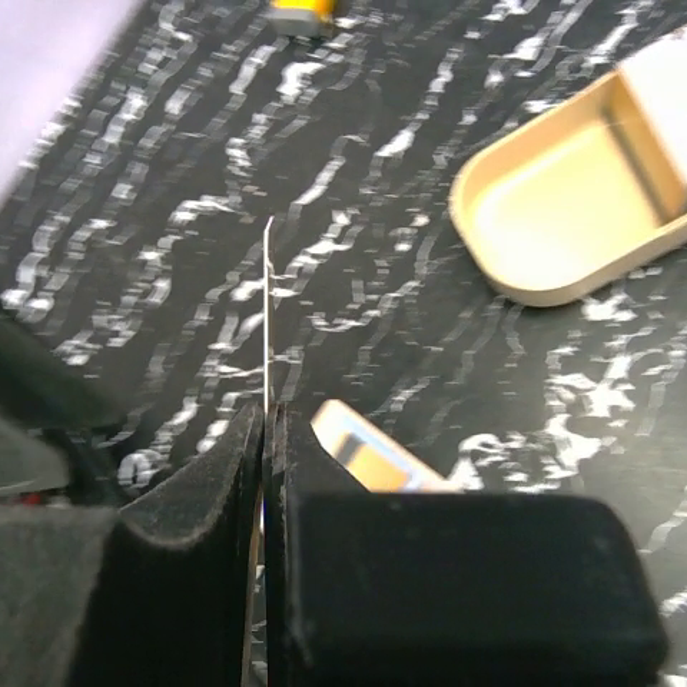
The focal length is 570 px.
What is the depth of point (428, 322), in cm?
38.0
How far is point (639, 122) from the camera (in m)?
0.307
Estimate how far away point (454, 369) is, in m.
0.365
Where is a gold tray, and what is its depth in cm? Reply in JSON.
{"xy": [553, 213], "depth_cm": 35.4}
